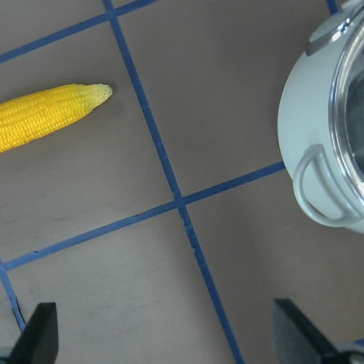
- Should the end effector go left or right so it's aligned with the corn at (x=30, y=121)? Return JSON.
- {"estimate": "left"}
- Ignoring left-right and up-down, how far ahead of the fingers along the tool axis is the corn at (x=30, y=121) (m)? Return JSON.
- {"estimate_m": 0.238}
